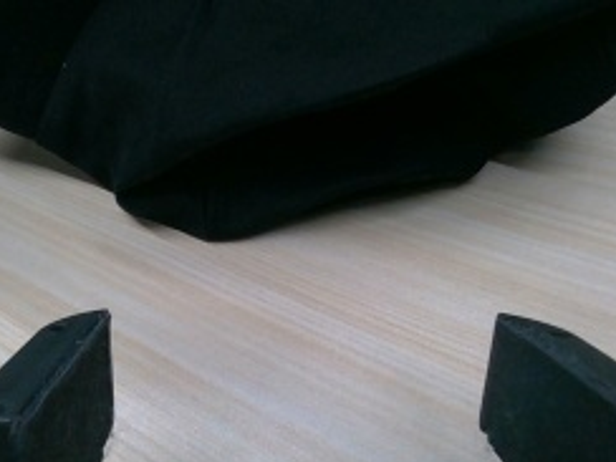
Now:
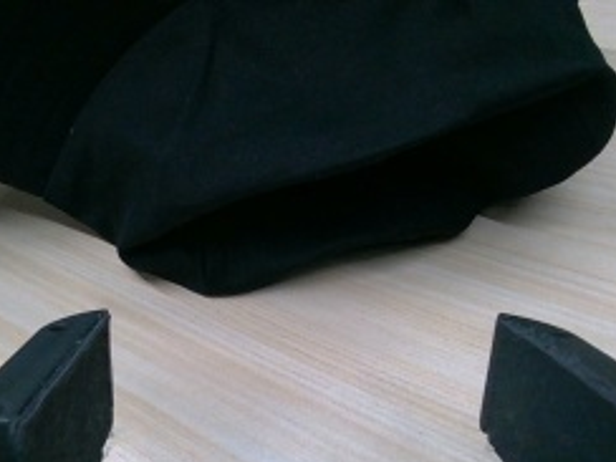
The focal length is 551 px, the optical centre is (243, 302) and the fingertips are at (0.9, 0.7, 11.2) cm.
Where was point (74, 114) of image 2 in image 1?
[67, 47]
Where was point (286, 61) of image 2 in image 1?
out of view
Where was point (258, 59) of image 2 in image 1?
out of view
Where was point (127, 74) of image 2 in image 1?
[123, 2]
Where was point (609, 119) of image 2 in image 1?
out of view
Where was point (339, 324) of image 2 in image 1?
[346, 269]
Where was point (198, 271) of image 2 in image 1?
[199, 215]
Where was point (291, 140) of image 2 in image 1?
[298, 68]
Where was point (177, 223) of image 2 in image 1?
[178, 161]
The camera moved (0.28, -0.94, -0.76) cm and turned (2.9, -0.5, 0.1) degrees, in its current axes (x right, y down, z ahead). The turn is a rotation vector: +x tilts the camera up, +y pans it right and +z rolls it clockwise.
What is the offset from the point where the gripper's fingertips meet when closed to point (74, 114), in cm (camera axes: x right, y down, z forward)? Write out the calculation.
In image 1: (67, 47)
Lens distortion: small
With the camera's turn undone = (67, 47) rotated by (-2.9, 0.5, -0.1) degrees = (76, 81)
Shift in y = 81 - 114 = -33 px
Pixels from centre = 81 - 302 = -221 px
Depth = (focal length * move down - pixels from centre * move ahead) / shift = (551 * (-0.94) - (-221) * (-0.76)) / (-33) = (-517.94 - 167.96) / (-33) = -685.9 / (-33) = 20.8 cm
Right of the camera = (x - centre x) * depth / focal length = (74 - 243) * 20.8 / 551 = -6.4 cm
Down from the camera = (y - centre y) * depth / focal length = (114 - 302) * 20.8 / 551 = -7.1 cm
Offset = (right, down, depth) - fingertips = (-6.4, -7.1, 20.8) - (0.9, 0.7, 11.2) = (-7.3, -7.8, 9.6) cm
Is that point where the fingertips would close? no
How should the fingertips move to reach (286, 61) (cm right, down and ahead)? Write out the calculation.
In image 1: out of view, so can't triangulate
Depth by eye: about 18.1 cm
Right of the camera = (x - centre x) * depth / focal length = (286 - 243) * 18.1 / 551 = 1.4 cm
Down from the camera = (y - centre y) * depth / focal length = (61 - 302) * 18.1 / 551 = -7.9 cm
Offset = (right, down, depth) - fingertips = (1.4, -7.9, 18.1) - (0.9, 0.7, 11.2) = (0.5, -8.6, 6.9) cm
Is that point where the fingertips would close? no
